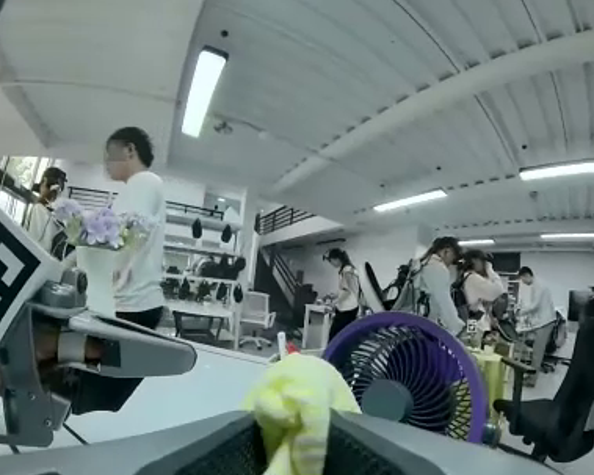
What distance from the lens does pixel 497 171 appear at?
110.69 inches

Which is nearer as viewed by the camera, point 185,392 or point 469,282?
point 185,392

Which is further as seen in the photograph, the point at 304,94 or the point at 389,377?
the point at 304,94

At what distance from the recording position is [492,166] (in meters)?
2.766

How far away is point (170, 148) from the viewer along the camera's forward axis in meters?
3.171

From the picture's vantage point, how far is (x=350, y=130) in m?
2.838

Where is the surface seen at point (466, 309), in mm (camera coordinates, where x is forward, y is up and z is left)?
(1836, -588, -1564)

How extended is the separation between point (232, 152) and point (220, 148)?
20.6 centimetres

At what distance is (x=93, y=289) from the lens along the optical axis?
329 mm

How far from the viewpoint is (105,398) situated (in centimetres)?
14.1

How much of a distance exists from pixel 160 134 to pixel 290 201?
2595 mm

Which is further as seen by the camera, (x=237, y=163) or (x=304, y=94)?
(x=237, y=163)

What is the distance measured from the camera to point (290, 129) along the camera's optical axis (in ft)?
9.694

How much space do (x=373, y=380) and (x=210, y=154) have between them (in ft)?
12.784

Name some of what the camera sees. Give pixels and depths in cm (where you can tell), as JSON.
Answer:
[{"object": "fan", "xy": [409, 373], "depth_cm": 15.6}, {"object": "bunched cloth", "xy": [292, 431]}]

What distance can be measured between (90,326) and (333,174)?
3.981 meters

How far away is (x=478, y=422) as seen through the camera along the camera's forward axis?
0.096 m

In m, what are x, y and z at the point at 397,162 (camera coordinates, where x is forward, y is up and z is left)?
(3.269, 1.102, -1.399)
